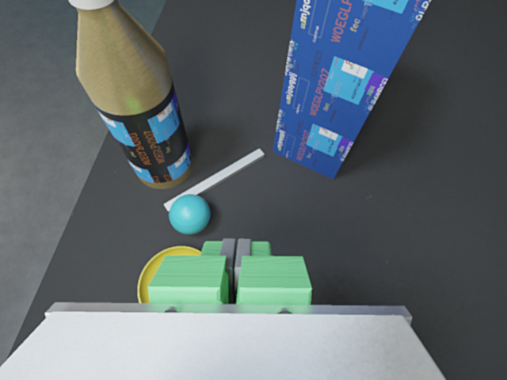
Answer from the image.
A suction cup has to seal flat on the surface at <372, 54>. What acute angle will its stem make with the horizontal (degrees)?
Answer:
0 degrees
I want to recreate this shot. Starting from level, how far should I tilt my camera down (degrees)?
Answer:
63 degrees
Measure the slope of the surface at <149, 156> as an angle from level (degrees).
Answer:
90 degrees
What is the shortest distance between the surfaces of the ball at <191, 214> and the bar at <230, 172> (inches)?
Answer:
0.2 inches
